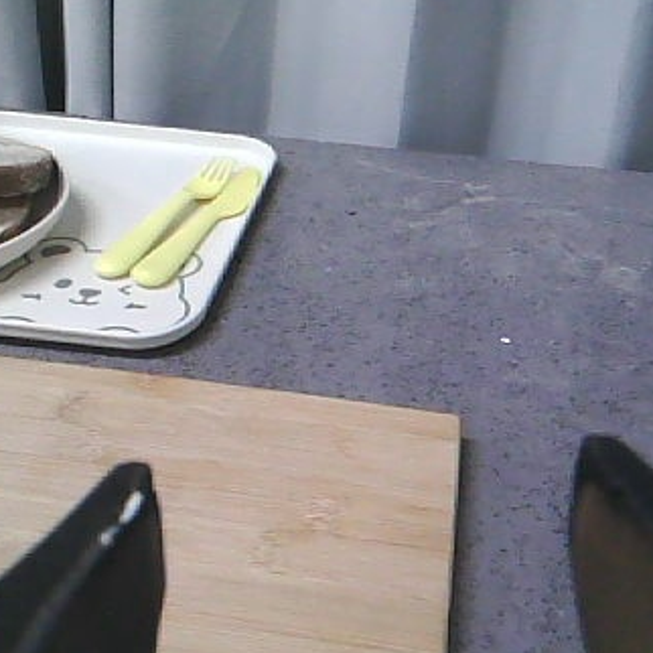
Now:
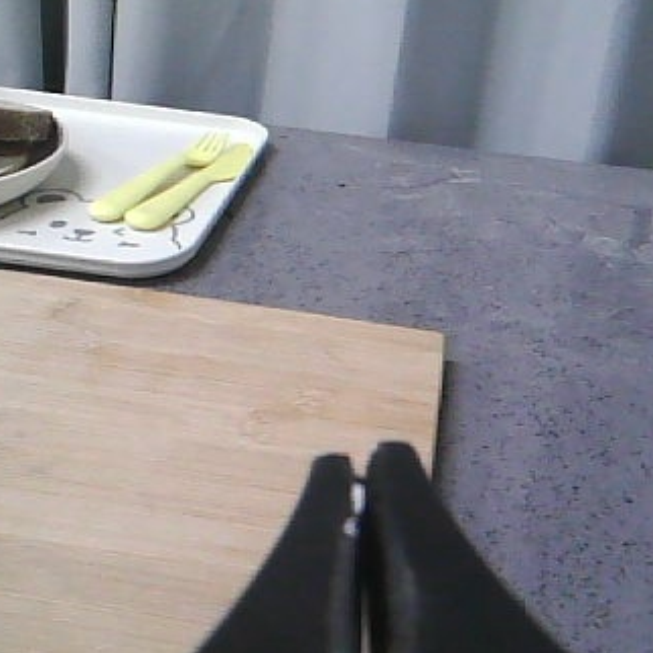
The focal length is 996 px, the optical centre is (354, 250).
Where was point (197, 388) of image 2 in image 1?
[209, 503]
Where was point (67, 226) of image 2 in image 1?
[73, 285]
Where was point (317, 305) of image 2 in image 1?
[329, 372]
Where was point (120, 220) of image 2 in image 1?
[126, 275]
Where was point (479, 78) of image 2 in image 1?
[492, 81]
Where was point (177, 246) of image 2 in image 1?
[185, 306]
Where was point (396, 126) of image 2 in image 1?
[408, 131]
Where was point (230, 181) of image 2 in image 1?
[238, 216]
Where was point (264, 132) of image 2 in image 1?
[271, 153]
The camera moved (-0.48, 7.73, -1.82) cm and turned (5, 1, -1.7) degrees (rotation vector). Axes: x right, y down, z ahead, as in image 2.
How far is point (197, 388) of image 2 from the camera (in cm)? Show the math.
Same point in image 1: (209, 503)
Lens distortion: small
Without the rotation = (209, 503) rotated by (-5, -1, 1.7) degrees = (178, 594)
Disparity in y = 594 − 388 = 206 px
Pixels from centre = 594 − 250 = 344 px
Depth = (focal length × move down − pixels from centre × move ahead) / disparity = (996 × 7.73 − 344 × (-1.82)) / 206 = (7699.08 − (-626.08)) / 206 = 8325.16 / 206 = 40.4 cm
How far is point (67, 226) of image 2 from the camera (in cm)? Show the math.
Same point in image 1: (73, 285)
Lens distortion: small
Without the rotation = (73, 285) rotated by (-5, -1, 1.7) degrees = (50, 364)
Disparity in y = 364 − 226 = 138 px
Pixels from centre = 364 − 250 = 114 px
Depth = (focal length × move down − pixels from centre × move ahead) / disparity = (996 × 7.73 − 114 × (-1.82)) / 138 = (7699.08 − (-207.48)) / 138 = 7906.56 / 138 = 57.3 cm
